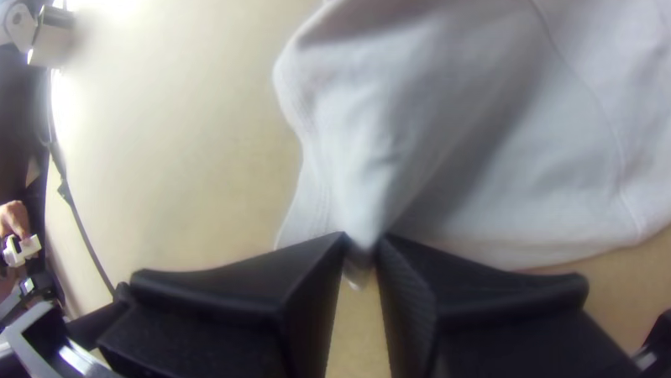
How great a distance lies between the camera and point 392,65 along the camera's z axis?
103 mm

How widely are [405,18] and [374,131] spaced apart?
5.1 cm

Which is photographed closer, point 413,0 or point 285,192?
point 413,0

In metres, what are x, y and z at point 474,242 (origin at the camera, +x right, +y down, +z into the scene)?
(0.056, 0.023, 0.107)

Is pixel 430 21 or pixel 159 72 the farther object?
pixel 159 72

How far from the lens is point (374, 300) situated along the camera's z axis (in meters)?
0.127

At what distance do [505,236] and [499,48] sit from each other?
3.05 inches

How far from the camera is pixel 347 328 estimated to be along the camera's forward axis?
13.3 cm

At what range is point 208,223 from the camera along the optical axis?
14.9 cm

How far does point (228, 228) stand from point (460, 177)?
0.115 m

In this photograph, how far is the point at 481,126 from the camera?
0.099 metres

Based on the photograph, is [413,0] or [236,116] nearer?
[413,0]

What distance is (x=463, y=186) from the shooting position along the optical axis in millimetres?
105

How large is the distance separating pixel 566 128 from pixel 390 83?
7.8 centimetres

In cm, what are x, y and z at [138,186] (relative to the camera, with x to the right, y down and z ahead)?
(-13.8, 0.1, 16.7)

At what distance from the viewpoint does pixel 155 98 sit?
6.00 inches

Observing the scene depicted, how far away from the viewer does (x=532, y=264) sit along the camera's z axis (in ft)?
0.338

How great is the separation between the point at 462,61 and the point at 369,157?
2.07 inches

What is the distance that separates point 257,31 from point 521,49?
12.3cm

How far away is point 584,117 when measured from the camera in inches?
3.43

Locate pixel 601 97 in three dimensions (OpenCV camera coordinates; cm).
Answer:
(11.8, -3.8, 8.2)
